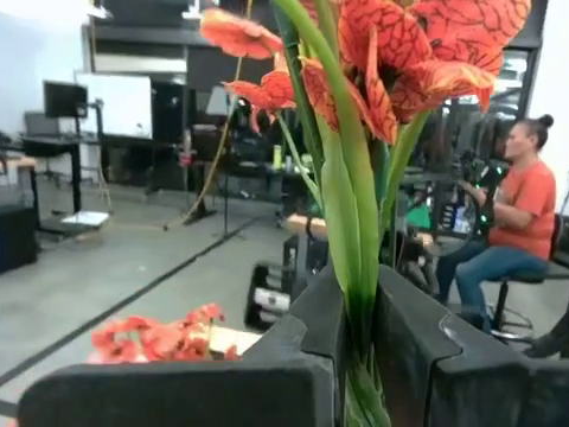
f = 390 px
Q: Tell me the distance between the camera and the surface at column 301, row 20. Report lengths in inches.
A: 3.3 inches.
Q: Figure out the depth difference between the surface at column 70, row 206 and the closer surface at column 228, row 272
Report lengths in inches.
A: 43.4 inches.
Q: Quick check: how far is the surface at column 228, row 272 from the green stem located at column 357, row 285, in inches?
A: 129.9 inches.
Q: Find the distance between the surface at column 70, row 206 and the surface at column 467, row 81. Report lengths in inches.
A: 194.4 inches.
